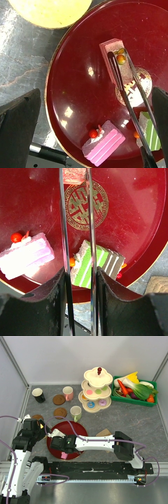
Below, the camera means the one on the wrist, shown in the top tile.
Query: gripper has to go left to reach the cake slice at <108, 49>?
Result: No.
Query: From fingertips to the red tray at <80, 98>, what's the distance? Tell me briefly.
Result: 162 mm.
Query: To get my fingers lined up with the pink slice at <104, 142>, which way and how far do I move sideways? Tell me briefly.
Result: 13 mm right, roughly.
